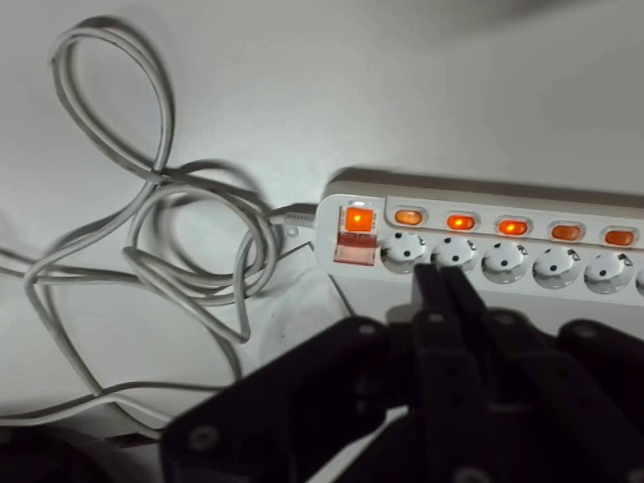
**Question:** Any idea how far the lit neighbour at (x=513, y=227) is from the surface at (x=267, y=78)?
**Answer:** They're about 23.3 centimeters apart.

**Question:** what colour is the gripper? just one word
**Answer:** black

**Question:** Tell me: the surface at (x=214, y=325) or the surface at (x=92, y=428), which is nearer the camera?
**Answer:** The surface at (x=214, y=325) is nearer the lens.

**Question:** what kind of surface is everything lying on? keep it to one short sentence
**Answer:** everything is lying on a plain, pale, smooth surface.

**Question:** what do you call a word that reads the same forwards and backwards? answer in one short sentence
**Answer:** a word like that is called a palindrome.

**Question:** How much farther into the scene does the surface at (x=90, y=368) lie than the lit neighbour at (x=513, y=227)?
**Answer:** Something like 16.1 centimeters.

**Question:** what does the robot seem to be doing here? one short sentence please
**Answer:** it seems to be reaching for a power strip, maybe to press one of its switches.

